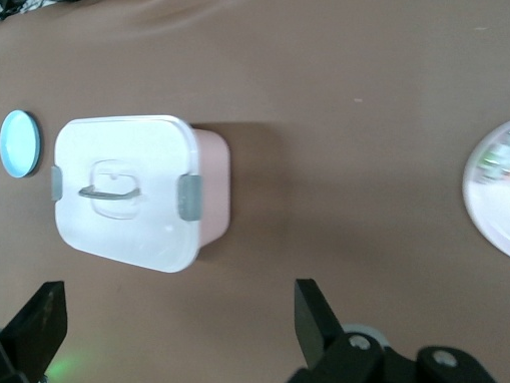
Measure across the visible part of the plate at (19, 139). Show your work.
True size ≈ 18.6 cm
Edge pixels: (19, 110), (19, 177)
Size in pixels = 177 - 110 = 67 px
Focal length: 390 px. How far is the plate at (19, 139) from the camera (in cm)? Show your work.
Distance from the camera = focal length × true size / size in pixels = 390 × 18.6 / 67 = 108.3 cm
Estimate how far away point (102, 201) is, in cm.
66.5
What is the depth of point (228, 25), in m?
0.69
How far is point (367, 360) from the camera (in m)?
0.10
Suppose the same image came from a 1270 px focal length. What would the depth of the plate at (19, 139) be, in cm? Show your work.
Distance from the camera = focal length × true size / size in pixels = 1270 × 18.6 / 67 = 352.6 cm
